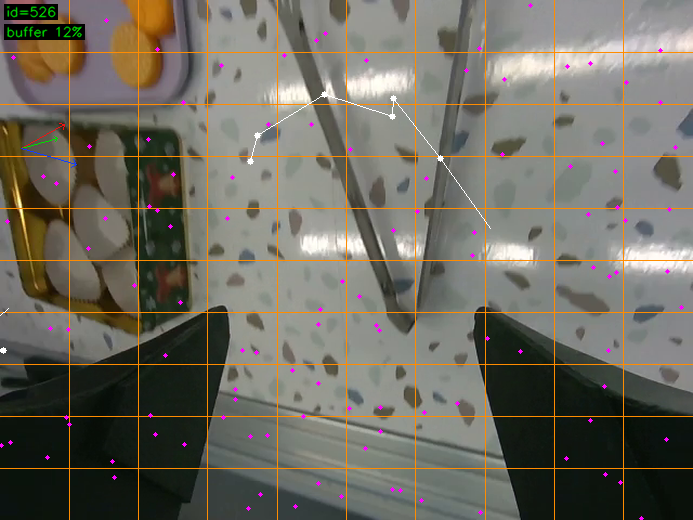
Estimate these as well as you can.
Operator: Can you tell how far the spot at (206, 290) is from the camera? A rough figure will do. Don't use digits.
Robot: Thirty-nine centimetres
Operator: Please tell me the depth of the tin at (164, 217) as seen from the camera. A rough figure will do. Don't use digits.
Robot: Thirty-five centimetres
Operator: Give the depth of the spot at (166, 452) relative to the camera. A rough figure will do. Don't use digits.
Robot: Ten centimetres
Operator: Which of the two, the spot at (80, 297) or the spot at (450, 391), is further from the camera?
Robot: The spot at (80, 297)
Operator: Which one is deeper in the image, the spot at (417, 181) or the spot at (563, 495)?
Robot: The spot at (417, 181)
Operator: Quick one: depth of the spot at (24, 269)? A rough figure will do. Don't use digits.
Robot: Forty-three centimetres
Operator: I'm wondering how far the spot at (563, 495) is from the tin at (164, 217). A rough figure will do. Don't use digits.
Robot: Thirty-five centimetres
